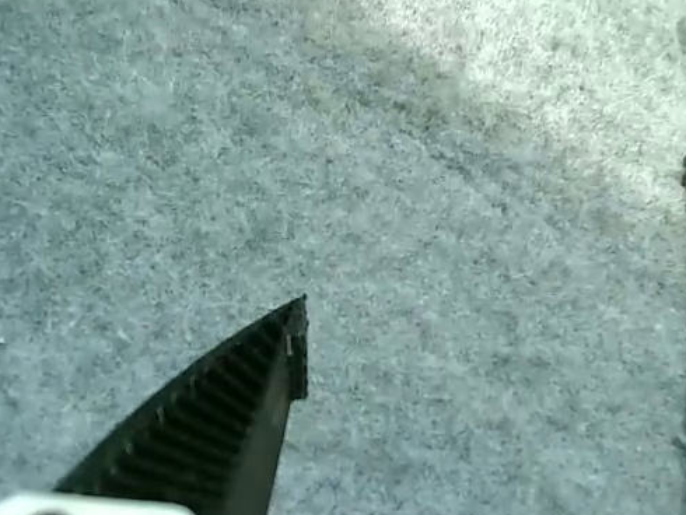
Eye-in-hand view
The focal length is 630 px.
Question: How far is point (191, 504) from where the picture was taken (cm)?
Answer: Approximately 8.4 centimeters.

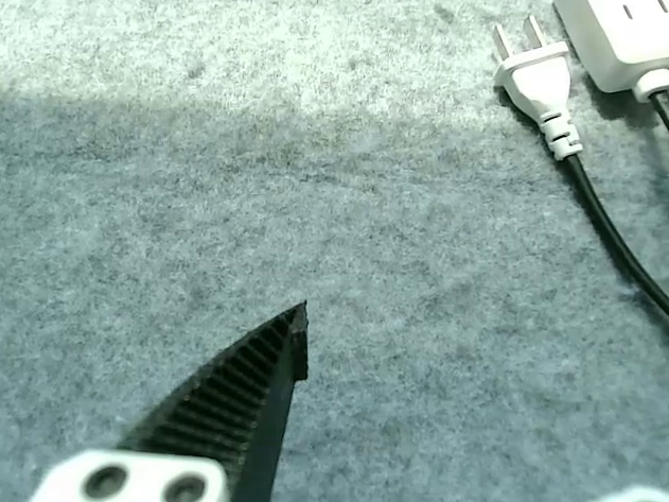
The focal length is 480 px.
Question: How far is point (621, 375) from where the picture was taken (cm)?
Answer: Approximately 14.5 centimeters.

